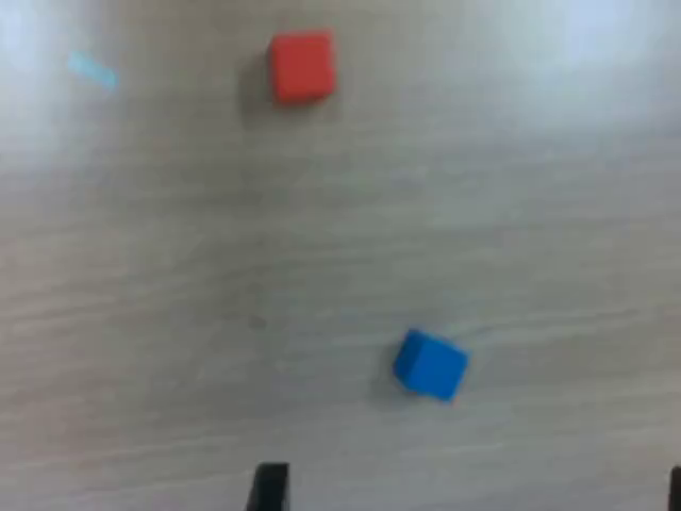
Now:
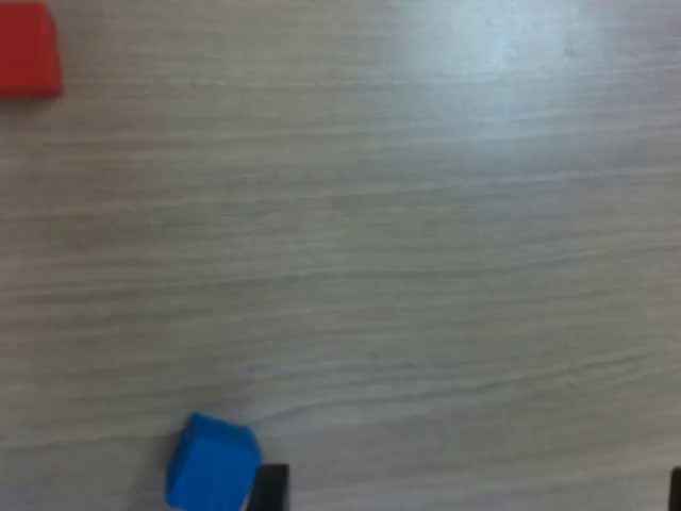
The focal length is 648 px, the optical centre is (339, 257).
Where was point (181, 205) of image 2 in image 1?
[401, 176]
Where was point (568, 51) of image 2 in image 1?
out of view
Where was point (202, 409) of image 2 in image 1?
[415, 326]
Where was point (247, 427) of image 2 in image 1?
[447, 341]
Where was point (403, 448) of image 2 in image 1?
[563, 362]
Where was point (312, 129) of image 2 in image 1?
[495, 116]
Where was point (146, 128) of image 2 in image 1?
[379, 120]
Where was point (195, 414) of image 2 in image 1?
[412, 330]
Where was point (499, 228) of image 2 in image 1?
[639, 189]
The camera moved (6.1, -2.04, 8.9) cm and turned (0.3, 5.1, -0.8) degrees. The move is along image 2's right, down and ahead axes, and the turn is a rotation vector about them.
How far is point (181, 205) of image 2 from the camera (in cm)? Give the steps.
In image 1: (401, 176)
Lens distortion: small
Corrected for the turn = (401, 176) rotated by (-0.3, -5.1, 0.8) degrees = (344, 180)
Parallax in x = 344 - 181 = 163 px
Pixels from centre = 344 - 339 = 5 px
Depth = (focal length * move right - pixels from centre * move ahead) / parallax = (648 * 6.1 - 5 * 8.9) / 163 = (3952.8 - 44.5) / 163 = 3908.3 / 163 = 24.0 cm
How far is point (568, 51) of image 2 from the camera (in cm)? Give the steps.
In image 1: out of view, so can't triangulate
Depth by eye: about 27.5 cm
